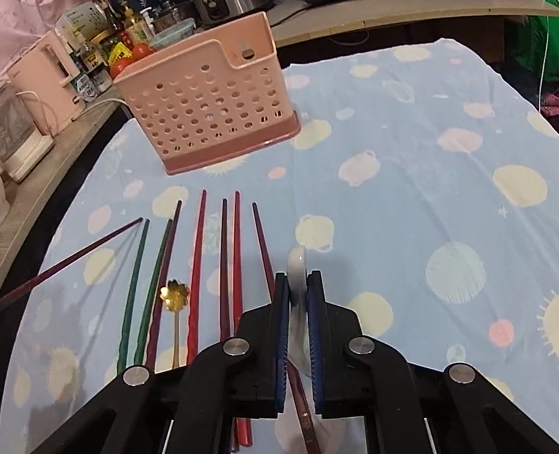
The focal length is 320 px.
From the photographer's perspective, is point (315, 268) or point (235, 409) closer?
point (235, 409)

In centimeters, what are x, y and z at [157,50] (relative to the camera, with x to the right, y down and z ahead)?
(-35.8, -49.5, 77.9)

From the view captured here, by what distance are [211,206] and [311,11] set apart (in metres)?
0.643

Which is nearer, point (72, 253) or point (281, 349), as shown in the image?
point (281, 349)

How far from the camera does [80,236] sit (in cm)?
38.8

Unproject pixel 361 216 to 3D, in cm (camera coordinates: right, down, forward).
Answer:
(6.9, -0.9, 26.7)

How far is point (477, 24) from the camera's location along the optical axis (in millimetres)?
558

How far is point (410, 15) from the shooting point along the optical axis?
51.0cm

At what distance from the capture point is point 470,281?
0.198 m

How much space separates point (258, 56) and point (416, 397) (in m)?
0.389

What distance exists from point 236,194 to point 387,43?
58.3 cm

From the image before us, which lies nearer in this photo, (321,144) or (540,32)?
(321,144)

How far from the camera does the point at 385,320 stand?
20.6 cm

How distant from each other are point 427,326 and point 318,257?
4.01 inches

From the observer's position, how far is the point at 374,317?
0.690 feet

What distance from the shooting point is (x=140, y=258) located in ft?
1.056

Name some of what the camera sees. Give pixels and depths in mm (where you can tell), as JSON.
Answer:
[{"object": "pink perforated utensil basket", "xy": [208, 103], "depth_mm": 337}, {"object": "white ceramic spoon", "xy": [297, 270]}, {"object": "small gold spoon", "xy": [175, 297], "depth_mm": 267}]

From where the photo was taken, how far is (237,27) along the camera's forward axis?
325 millimetres
